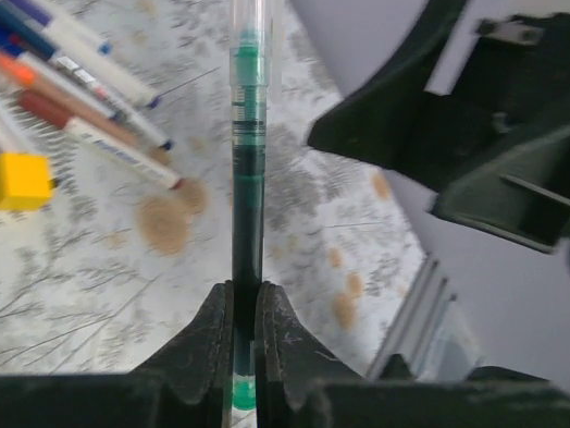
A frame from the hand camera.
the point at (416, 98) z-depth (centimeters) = 26.3
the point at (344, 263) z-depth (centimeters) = 50.8
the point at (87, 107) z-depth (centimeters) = 31.4
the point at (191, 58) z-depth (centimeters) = 43.1
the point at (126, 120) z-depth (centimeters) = 33.5
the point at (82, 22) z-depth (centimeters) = 34.9
